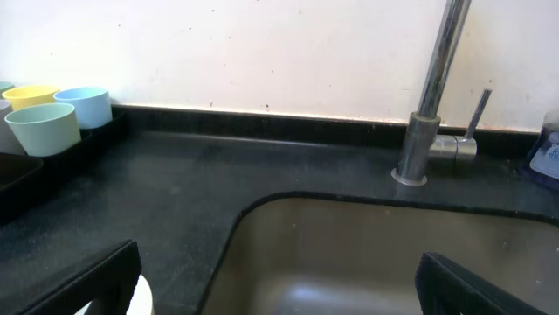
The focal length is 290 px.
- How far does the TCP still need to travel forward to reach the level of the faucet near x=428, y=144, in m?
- 0.269 meters.
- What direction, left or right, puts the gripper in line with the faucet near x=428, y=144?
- Right.
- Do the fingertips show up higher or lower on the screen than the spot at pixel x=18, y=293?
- Higher.
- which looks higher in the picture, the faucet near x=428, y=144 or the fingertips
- The faucet near x=428, y=144.
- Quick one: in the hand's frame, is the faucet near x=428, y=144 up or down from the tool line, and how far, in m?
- Down 0.081 meters.
